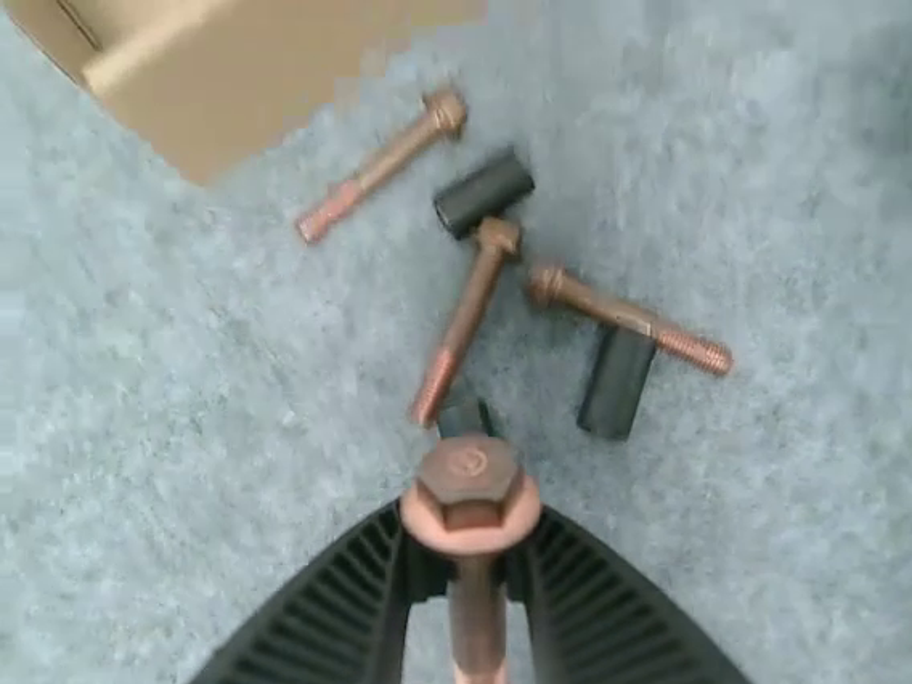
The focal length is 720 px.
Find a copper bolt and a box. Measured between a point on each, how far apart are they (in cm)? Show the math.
Copper bolt: pixel (443, 119), depth ≈ 26.1 cm
Box: pixel (209, 79), depth ≈ 23.5 cm
Difference in the image plane ≈ 7.3 cm
Depth difference = 26.1 − 23.5 = 2.6 cm
Total distance = √(difference in the image plane² + depth difference²) = √(7.3² + 2.6²) = 7.7 cm
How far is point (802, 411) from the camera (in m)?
0.25
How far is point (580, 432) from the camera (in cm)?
25.4
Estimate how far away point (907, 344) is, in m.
0.25
